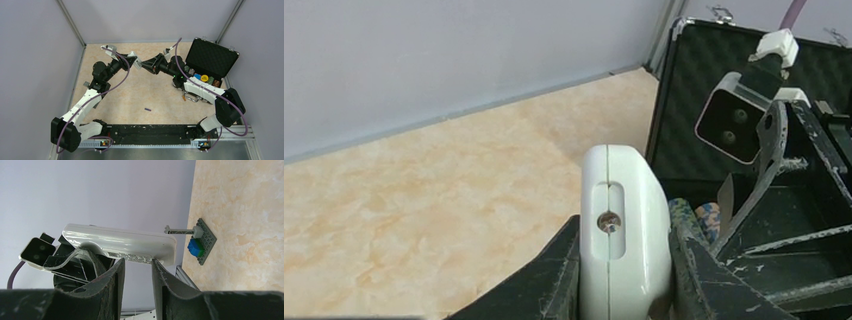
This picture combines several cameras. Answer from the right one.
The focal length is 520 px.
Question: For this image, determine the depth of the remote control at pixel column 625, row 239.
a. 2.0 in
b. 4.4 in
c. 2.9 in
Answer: b

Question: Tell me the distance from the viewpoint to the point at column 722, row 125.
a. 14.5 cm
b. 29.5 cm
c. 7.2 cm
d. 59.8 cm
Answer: b

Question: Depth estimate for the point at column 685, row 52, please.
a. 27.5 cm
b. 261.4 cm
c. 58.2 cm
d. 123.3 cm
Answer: c

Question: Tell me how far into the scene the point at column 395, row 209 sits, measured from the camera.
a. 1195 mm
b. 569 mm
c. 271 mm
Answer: b

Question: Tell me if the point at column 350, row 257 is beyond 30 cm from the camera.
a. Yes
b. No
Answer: a

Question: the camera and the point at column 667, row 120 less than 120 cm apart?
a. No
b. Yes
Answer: b

